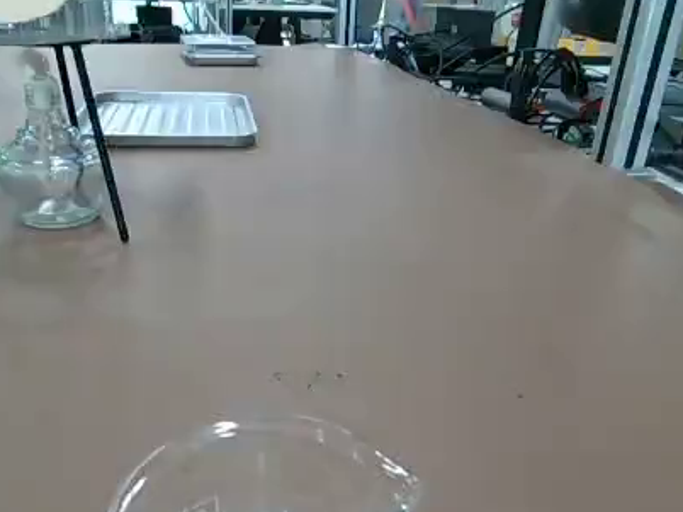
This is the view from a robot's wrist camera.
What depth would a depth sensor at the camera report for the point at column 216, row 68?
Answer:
48.8 in
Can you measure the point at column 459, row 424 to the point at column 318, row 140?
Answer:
20.6 in
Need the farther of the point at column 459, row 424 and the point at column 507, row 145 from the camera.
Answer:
The point at column 507, row 145
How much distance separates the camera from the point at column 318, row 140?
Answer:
29.6 in
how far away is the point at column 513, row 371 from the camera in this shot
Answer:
12.5 in
